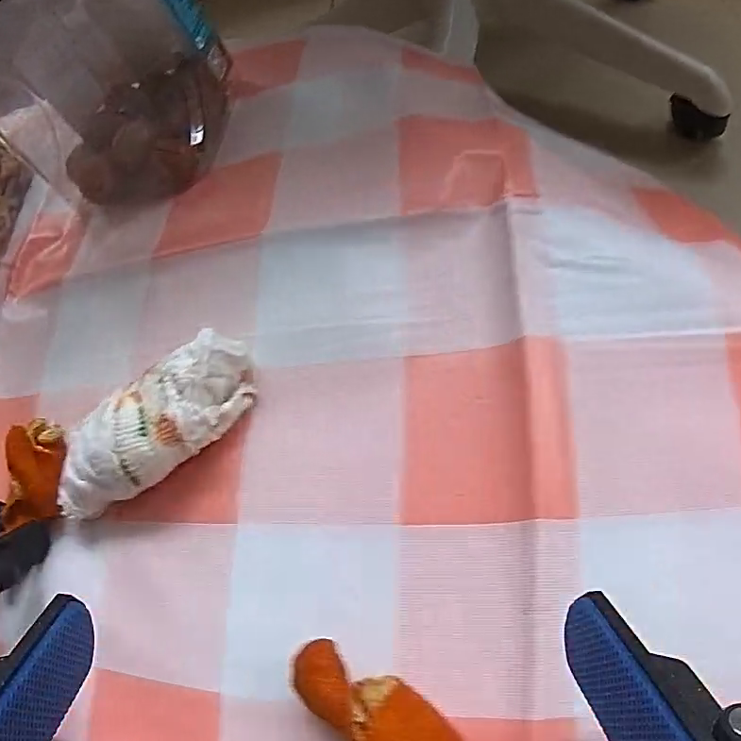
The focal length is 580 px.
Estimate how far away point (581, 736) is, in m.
0.14
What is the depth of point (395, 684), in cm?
14.6
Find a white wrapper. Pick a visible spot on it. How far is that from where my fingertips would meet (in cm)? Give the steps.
Where the fingertips would meet: at (337, 601), depth ≈ 12.9 cm
White wrapper: at (193, 396), depth ≈ 19.2 cm
Forward = object depth − fingertip depth = 19.2 − 12.9 = 6.3 cm
Right of the fingertips ≈ -4.8 cm
Down from the fingertips ≈ -5.1 cm
Distance = √(forward² + right² + down²) = √(6.3² + (-4.8)² + (-5.1)²) = 9.4 cm
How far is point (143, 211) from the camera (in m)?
0.26
